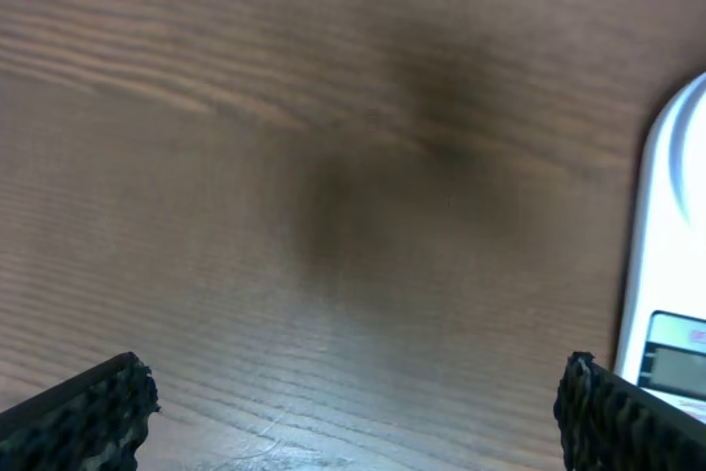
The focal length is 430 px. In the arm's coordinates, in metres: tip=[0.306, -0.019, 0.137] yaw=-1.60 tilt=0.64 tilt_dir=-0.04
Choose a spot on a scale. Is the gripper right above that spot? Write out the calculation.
Scale: at (697, 327)
Spot straight below the gripper: (354, 343)
Offset right in the picture ≈ 0.178 m
Offset up in the picture ≈ 0.010 m
Picture right, in the arm's axes = (cos(yaw), sin(yaw)) = (cos(-1.60), sin(-1.60)) = (-0.029, -1.000)
Picture up, in the arm's axes = (-sin(yaw), cos(yaw)) = (1.000, -0.029)
Move = offset right · picture right + offset up · picture up = 0.178 · (-0.029, -1.000) + 0.010 · (1.000, -0.029) = (0.005, -0.178) m
Target = tip + move = (0.306, -0.019) + (0.005, -0.178) = (0.311, -0.197) m
Distance to move = √(0.005² + (-0.178)²) = 0.178 m
Lined up (within 0.02 m)? 0.178 ≥ 0.02, so no
